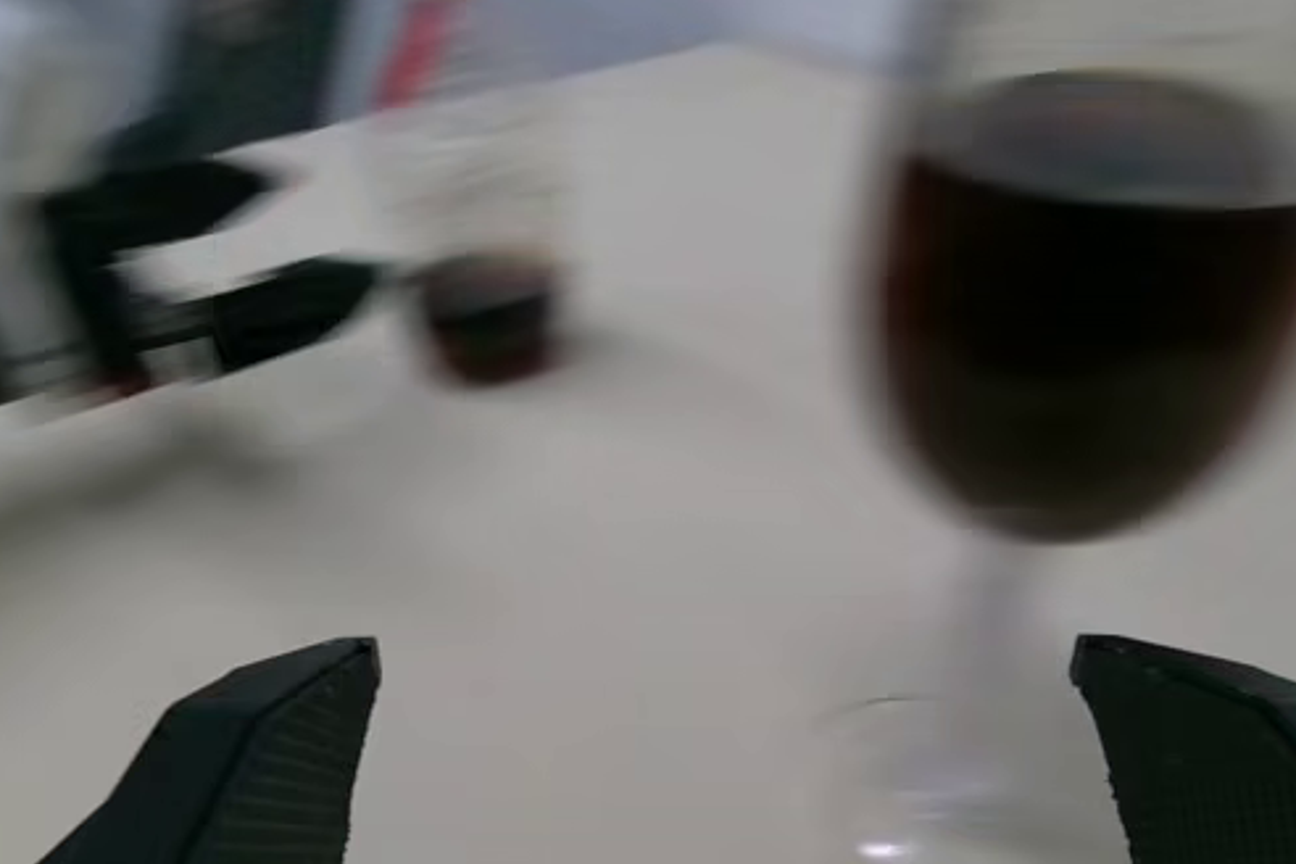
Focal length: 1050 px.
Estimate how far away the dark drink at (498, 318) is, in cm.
40.0
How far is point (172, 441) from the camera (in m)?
0.374
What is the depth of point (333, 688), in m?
0.089
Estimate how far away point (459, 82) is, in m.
0.338
